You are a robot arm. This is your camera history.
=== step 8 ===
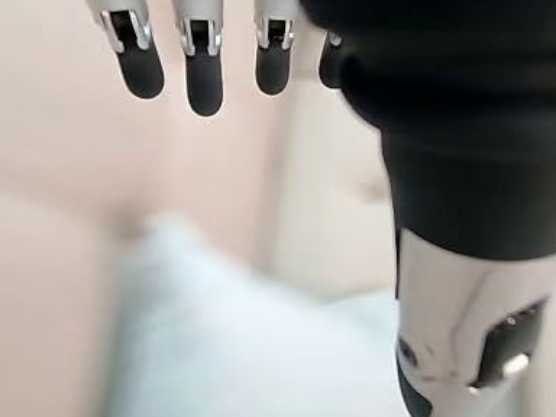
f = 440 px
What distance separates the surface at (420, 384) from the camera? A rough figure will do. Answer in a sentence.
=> The camera's distance to the surface at (420, 384) comes out to 4 inches.
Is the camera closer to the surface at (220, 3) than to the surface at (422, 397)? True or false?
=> false
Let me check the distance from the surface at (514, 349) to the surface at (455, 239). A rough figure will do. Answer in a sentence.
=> The 3D distance between the surface at (514, 349) and the surface at (455, 239) comes to 1 inch.
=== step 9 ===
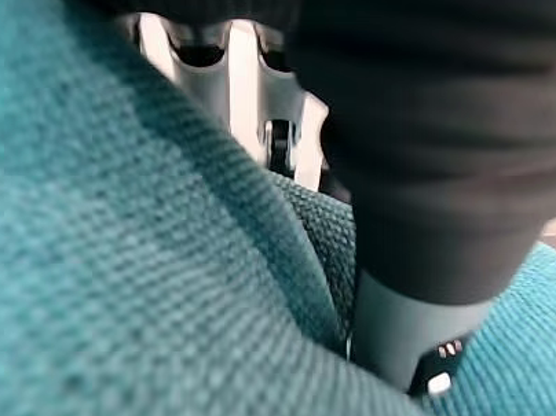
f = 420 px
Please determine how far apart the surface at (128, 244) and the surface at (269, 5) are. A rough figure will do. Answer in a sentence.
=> The segment joining the surface at (128, 244) and the surface at (269, 5) has a length of 2 inches.
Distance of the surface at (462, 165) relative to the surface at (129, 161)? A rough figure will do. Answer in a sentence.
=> distance from the surface at (129, 161) to the surface at (462, 165) is roughly 2 inches
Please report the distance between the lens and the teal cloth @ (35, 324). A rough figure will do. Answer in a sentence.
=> By my estimate, the teal cloth @ (35, 324) is 2 inches from the camera.
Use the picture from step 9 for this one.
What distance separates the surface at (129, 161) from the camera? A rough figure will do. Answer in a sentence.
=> The estimated depth of the surface at (129, 161) from the camera is 3 inches.
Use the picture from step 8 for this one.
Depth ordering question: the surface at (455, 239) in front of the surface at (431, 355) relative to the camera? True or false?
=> true
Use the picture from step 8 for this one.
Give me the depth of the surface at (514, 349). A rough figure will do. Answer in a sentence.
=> The surface at (514, 349) sits 3 inches from the camera.
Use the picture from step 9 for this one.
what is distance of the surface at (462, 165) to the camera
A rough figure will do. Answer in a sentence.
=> The camera sees the surface at (462, 165) at a depth of 2 inches.
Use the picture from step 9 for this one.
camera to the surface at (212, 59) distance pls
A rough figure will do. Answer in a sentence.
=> The distance between the lens and the surface at (212, 59) is 5 inches.
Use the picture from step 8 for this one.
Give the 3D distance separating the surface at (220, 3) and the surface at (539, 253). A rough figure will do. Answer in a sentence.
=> The distance separating the surface at (220, 3) and the surface at (539, 253) is roughly 5 inches.
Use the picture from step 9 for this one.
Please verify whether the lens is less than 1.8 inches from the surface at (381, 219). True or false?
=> false
